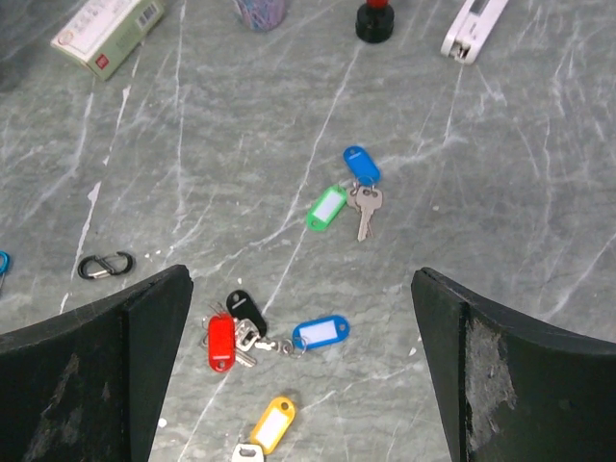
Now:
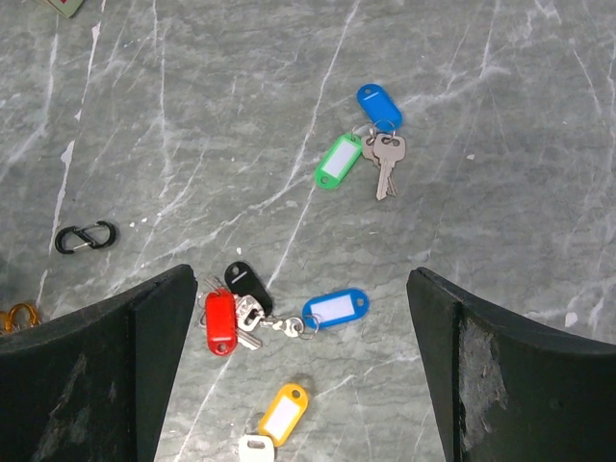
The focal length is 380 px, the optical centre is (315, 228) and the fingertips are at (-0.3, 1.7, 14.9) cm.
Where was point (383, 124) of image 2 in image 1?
[364, 179]
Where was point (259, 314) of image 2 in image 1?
[255, 335]
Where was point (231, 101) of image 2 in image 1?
[238, 155]
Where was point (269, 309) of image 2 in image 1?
[264, 332]
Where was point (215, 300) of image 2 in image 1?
[216, 323]
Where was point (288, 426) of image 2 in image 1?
[276, 436]
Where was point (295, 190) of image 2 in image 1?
[289, 230]
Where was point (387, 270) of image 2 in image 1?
[365, 301]
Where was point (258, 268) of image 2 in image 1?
[255, 296]
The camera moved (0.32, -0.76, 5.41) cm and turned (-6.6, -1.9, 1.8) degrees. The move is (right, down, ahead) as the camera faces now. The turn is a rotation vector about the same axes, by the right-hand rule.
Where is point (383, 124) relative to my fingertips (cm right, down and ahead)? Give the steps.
Same point in image 1: (364, 179)
Lens distortion: small
Without the rotation = (364, 179) rotated by (6.6, 1.9, -1.8) degrees = (376, 131)
Parallax in x = 376 - 383 = -7 px, too small to triangulate
Estimated depth: about 29.2 cm
Right of the camera = (x - centre x) * depth / focal length = (383 - 315) * 29.2 / 380 = 5.2 cm
Down from the camera = (y - centre y) * depth / focal length = (124 - 228) * 29.2 / 380 = -8.0 cm
Offset = (right, down, depth) - fingertips = (5.2, -8.0, 29.2) - (-0.3, 1.7, 14.9) = (5.5, -9.7, 14.3) cm
Between the fingers? no
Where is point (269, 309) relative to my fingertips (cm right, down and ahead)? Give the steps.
Same point in image 1: (264, 332)
Lens distortion: small
Without the rotation = (264, 332) rotated by (6.6, 1.9, -1.8) degrees = (280, 287)
Parallax in y = 287 - 309 = -22 px
Pixels from centre = 287 - 228 = 59 px
Depth = (focal length * move down - pixels from centre * move ahead) / parallax = (380 * (-0.76) - 59 * 5.41) / (-22) = (-288.8 - 319.19) / (-22) = -607.99 / (-22) = 27.6 cm
Right of the camera = (x - centre x) * depth / focal length = (269 - 315) * 27.6 / 380 = -3.3 cm
Down from the camera = (y - centre y) * depth / focal length = (309 - 228) * 27.6 / 380 = 5.9 cm
Offset = (right, down, depth) - fingertips = (-3.3, 5.9, 27.6) - (-0.3, 1.7, 14.9) = (-3.0, 4.2, 12.7) cm
Between the fingers? no
